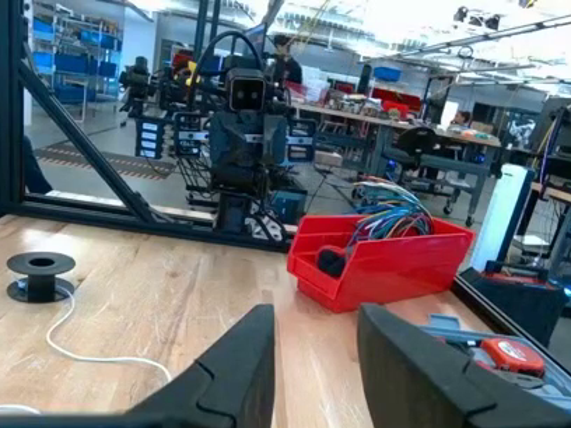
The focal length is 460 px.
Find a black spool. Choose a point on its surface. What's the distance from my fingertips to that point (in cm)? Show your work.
Where the fingertips would meet: at (316, 328), depth ≈ 10.9 cm
Black spool: at (39, 265), depth ≈ 47.7 cm
Ahead = object depth - fingertip depth = 47.7 - 10.9 = 36.8 cm
Right of the fingertips ≈ -25.4 cm
Down from the fingertips ≈ -0.4 cm
Distance = sqrt(ahead^2 + right^2 + down^2) = sqrt(36.8^2 + (-25.4)^2 + (-0.4)^2) = 44.7 cm
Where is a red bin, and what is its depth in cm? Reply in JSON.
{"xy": [400, 267], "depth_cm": 60.4}
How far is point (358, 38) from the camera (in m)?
4.438
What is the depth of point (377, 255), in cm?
55.6
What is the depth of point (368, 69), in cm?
439.4
